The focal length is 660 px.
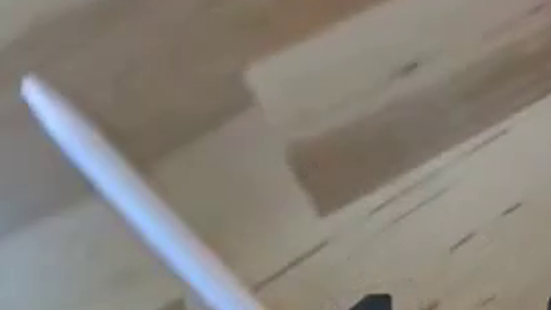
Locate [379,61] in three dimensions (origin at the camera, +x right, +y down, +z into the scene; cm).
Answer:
(2.7, -2.4, 17.1)

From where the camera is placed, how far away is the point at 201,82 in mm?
168

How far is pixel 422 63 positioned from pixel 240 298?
0.076 metres

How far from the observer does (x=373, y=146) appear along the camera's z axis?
16.9 cm

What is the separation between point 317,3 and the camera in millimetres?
171

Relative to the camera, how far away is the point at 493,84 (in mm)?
173

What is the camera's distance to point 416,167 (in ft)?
0.556

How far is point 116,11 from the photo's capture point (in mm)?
168

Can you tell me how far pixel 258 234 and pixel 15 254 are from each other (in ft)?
0.175

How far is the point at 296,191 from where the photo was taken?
16.7cm

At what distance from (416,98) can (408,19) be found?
2.1 centimetres

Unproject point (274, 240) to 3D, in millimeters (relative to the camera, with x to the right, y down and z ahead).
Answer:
(0, 21, 165)

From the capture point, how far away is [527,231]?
17.0 cm

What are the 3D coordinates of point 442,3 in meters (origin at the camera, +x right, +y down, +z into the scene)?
(0.045, -0.041, 0.174)

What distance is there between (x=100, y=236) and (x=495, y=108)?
0.342 feet

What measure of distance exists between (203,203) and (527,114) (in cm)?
8.9

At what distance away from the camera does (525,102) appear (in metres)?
0.173

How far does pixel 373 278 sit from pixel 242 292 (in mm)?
33
